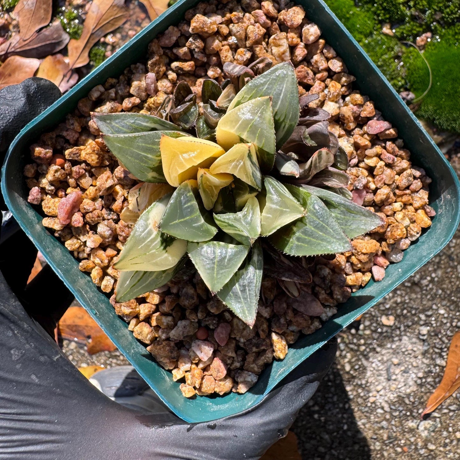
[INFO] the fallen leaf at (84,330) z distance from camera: 0.265 m
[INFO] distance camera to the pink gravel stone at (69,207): 0.187 m
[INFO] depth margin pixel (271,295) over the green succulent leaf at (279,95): 0.031 m
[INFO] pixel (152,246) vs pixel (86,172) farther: pixel (86,172)
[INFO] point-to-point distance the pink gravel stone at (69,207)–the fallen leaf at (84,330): 0.093 m
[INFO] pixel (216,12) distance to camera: 0.191 m
